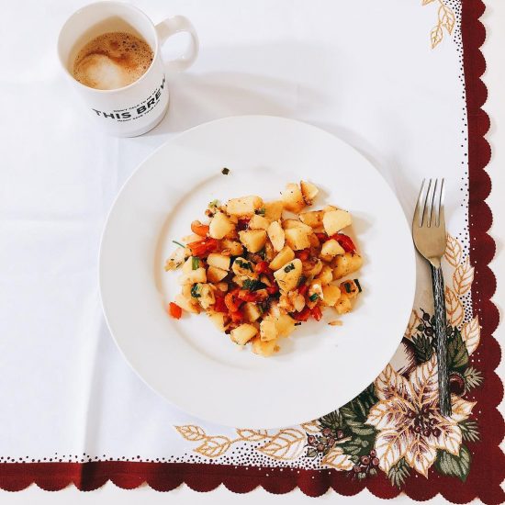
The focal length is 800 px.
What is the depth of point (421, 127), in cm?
72.8
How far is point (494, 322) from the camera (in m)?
0.70
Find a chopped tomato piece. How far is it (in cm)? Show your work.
Position in the image: (203, 247)
Endpoints: (189, 248), (217, 243)
Span in pixels = sqrt((217 - 189)^2 + (248 - 243)^2) = 28 px
True span: about 2.3 cm
Distance = focal length * true span / span in pixels = 800 * 2.3 / 28 = 65.7 cm
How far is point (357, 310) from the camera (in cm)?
67.4
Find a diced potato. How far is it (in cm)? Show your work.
Position in the image: (243, 206)
Endpoints: (226, 209), (262, 202)
Span in pixels = sqrt((262 - 226)^2 + (209 - 202)^2) = 37 px
True span: about 3.1 cm
Distance = focal length * true span / span in pixels = 800 * 3.1 / 37 = 67.0 cm
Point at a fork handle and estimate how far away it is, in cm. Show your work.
Position in the image: (441, 339)
Endpoints: (437, 267), (446, 414)
Span in pixels = sqrt((446 - 437)^2 + (414 - 267)^2) = 147 px
True span: about 12.6 cm
Distance = focal length * true span / span in pixels = 800 * 12.6 / 147 = 68.6 cm
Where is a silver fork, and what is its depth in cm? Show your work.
Position in the image: (434, 252)
Endpoints: (425, 179), (445, 414)
Span in pixels = sqrt((445 - 425)^2 + (414 - 179)^2) = 236 px
True span: about 20.5 cm
Distance = focal length * true span / span in pixels = 800 * 20.5 / 236 = 69.5 cm
